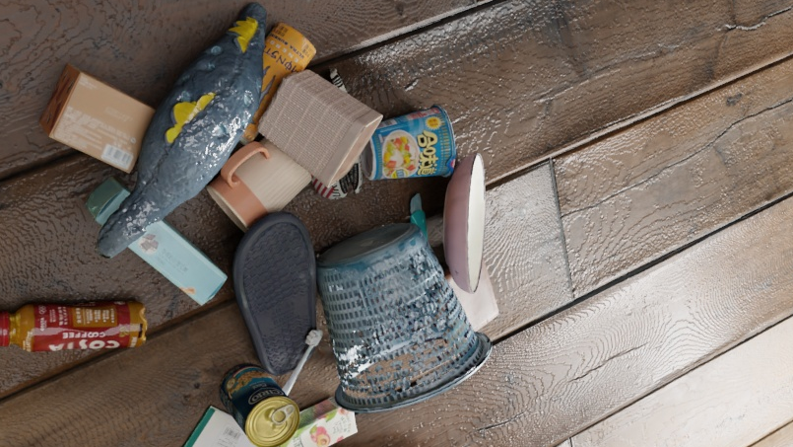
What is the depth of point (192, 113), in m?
0.950
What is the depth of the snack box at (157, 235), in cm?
108.8
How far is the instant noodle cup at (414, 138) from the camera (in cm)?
119.0
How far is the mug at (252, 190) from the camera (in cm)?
110.5
